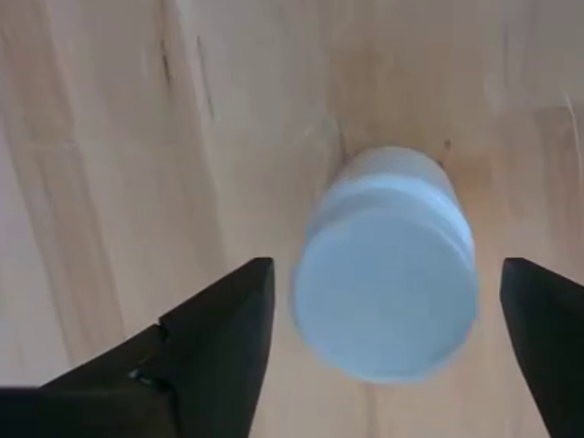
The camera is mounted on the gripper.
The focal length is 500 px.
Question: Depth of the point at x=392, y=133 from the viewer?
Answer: Around 15.5 centimeters.

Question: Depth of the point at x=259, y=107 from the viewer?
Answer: Around 16.3 centimeters.

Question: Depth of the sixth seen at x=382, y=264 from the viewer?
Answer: Around 9.2 centimeters.

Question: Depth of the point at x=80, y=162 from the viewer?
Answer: Around 18.3 centimeters.

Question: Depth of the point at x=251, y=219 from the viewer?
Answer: Around 17.4 centimeters.

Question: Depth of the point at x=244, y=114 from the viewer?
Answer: Around 16.5 centimeters.

